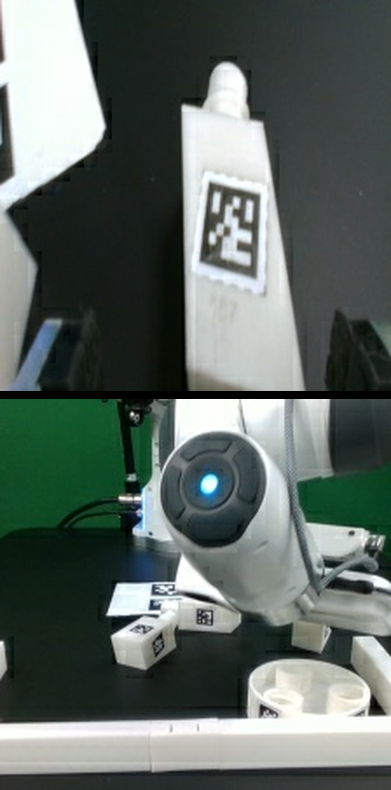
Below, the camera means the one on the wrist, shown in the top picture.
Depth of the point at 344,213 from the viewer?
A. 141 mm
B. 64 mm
A
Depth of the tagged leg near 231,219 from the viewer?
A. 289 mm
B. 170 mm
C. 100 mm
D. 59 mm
C
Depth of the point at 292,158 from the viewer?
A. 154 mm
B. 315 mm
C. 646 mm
A
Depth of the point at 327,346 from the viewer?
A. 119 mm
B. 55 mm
A
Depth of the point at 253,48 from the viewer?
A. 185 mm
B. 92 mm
A
